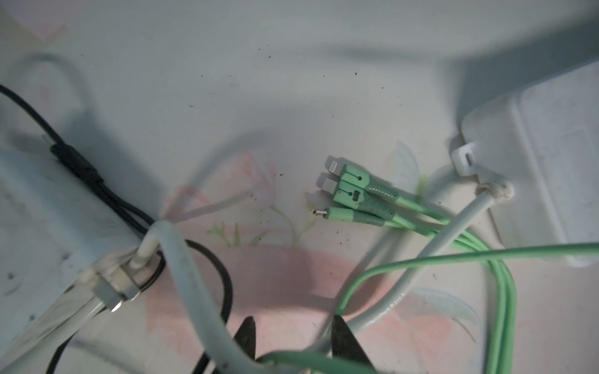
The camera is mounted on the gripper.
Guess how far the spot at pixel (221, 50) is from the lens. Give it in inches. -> 5 inches
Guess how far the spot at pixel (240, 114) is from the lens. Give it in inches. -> 5 inches
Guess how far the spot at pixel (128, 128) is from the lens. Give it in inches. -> 4 inches
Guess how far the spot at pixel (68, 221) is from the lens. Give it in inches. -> 3 inches
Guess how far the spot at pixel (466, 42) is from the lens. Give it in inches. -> 5 inches
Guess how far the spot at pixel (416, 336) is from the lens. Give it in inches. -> 5 inches
